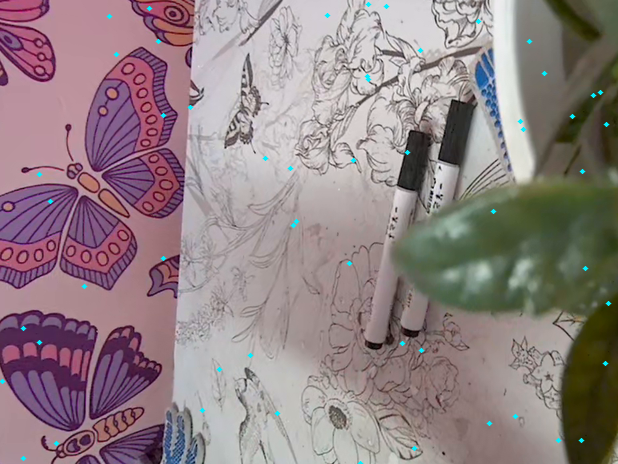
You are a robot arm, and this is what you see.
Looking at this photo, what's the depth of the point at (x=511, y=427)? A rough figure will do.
274 millimeters.

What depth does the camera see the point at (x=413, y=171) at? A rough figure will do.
331 millimeters.

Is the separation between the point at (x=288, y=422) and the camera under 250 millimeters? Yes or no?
No.

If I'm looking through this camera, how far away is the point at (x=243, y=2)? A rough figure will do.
556 millimeters.

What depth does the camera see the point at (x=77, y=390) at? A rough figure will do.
742 millimeters.

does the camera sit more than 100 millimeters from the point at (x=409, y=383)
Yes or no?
Yes.

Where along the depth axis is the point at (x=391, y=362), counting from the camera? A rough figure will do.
362 millimeters.

